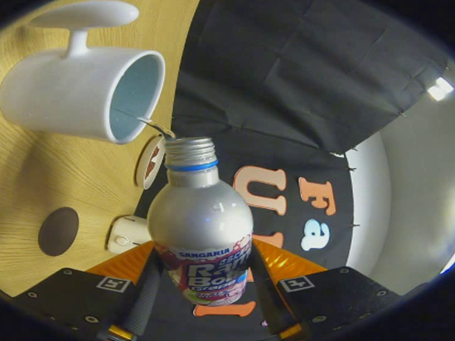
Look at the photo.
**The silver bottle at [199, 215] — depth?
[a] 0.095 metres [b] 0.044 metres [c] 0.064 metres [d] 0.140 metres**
a

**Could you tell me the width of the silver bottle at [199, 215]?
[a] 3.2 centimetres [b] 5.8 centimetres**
b

